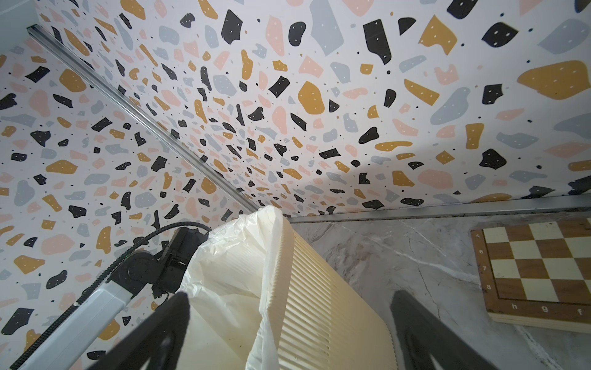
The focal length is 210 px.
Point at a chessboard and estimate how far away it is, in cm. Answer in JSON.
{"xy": [534, 258], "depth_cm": 27.6}
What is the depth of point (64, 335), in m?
0.328
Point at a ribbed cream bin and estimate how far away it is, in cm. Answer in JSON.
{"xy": [335, 334], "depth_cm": 23.6}
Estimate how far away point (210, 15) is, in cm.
37.5
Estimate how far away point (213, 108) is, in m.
0.560
